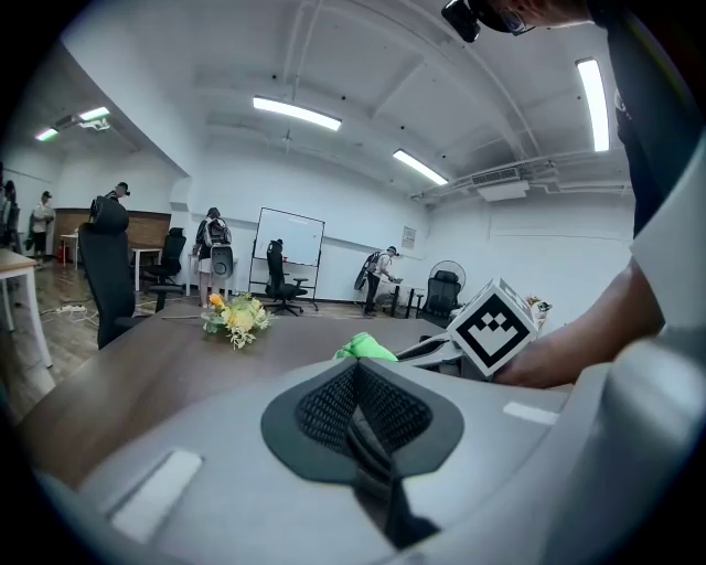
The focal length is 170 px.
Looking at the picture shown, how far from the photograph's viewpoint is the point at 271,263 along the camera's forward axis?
7.124 feet

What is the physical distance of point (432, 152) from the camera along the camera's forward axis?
2522 millimetres

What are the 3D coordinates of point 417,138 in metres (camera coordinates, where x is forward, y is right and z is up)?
(2.275, 1.068, 2.404)

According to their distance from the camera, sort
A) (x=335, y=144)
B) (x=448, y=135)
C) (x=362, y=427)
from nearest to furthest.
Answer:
(x=362, y=427) < (x=448, y=135) < (x=335, y=144)

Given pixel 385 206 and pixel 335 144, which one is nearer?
pixel 335 144

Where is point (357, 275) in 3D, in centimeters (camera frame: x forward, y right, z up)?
(379.4, 5.6, 5.5)

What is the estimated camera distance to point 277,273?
2.17 meters

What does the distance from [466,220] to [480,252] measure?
0.88 metres

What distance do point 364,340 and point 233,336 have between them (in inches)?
14.31

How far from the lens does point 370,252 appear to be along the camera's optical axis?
3.84 m

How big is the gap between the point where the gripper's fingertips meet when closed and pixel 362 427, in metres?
0.15

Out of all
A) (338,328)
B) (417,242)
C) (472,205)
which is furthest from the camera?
(417,242)

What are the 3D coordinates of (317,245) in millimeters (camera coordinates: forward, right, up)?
(3036, -717, 603)

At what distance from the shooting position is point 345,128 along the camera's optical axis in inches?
87.49

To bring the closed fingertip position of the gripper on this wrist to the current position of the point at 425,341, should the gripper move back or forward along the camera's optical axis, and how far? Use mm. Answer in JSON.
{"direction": "forward", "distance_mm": 132}

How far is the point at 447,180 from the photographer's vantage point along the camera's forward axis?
2.50 meters

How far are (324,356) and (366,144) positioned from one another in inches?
135.16

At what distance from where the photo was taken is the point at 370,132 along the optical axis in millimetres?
2271

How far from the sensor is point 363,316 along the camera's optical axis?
316.1 centimetres

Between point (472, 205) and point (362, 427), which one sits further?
point (472, 205)

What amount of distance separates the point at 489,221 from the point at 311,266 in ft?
12.57

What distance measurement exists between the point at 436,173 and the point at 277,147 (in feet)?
9.91

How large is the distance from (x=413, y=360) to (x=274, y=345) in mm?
362

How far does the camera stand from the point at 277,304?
8.686 ft

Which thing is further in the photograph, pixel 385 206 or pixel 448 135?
pixel 385 206

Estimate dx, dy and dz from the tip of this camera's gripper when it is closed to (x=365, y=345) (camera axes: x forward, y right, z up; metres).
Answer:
(0.128, 0.007, -0.049)

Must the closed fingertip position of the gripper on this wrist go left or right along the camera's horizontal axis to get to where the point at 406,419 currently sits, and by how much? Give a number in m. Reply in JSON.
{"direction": "right", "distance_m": 0.020}
